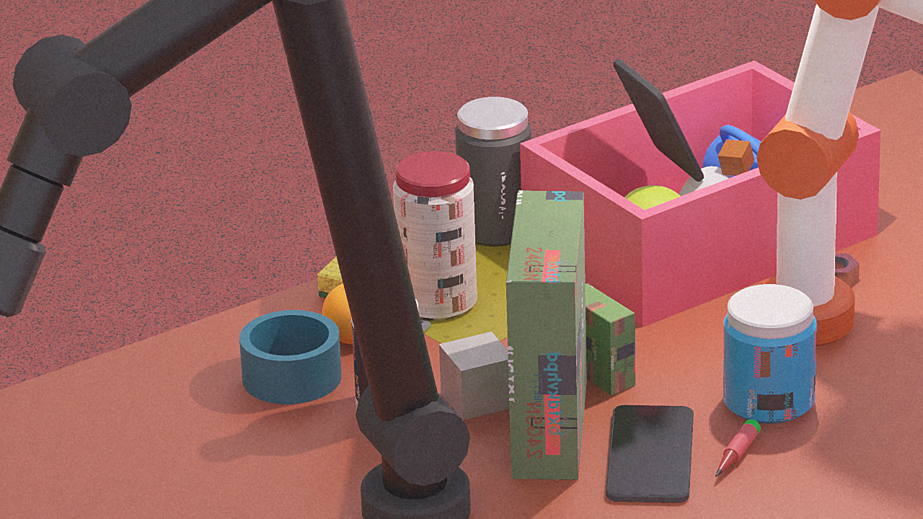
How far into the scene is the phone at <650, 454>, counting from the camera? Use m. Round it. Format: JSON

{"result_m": 3.3}

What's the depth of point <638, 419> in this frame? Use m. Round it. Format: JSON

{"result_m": 3.4}

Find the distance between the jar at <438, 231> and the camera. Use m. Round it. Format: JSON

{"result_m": 3.5}

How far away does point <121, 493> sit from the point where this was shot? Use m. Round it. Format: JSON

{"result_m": 3.3}

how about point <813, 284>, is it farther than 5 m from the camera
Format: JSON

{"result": false}

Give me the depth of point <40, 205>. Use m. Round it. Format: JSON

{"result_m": 3.0}

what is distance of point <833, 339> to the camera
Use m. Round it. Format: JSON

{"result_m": 3.5}

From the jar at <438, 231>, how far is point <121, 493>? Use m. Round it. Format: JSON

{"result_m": 0.4}

